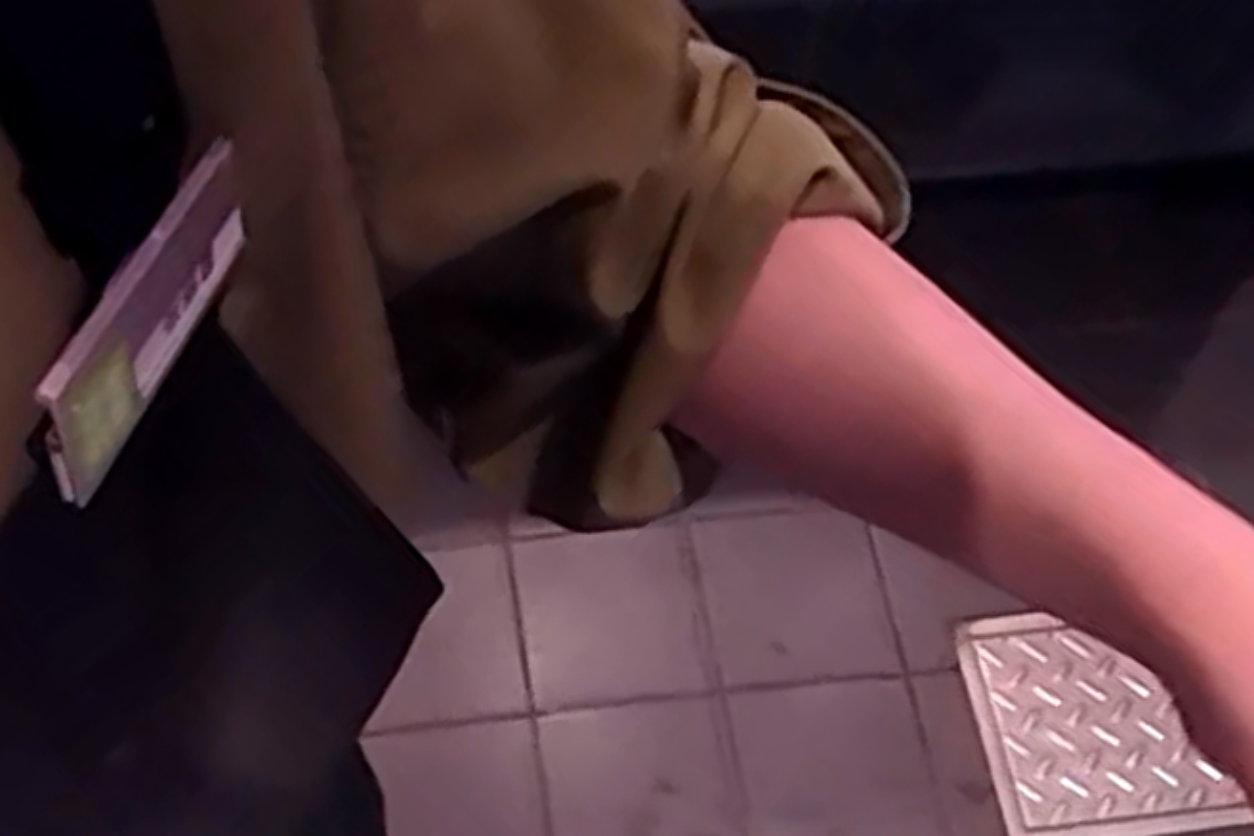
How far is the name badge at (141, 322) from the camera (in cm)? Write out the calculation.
Edge pixels: (231, 171), (50, 465)
Actual span ≈ 5.9 cm
Span in the image = √((231 - 50)² + (465 - 171)²) = 345 px
Focal length ≈ 1320 px
Distance = focal length · actual span / span in the image = 1320 · 5.9 / 345 = 22.6 cm
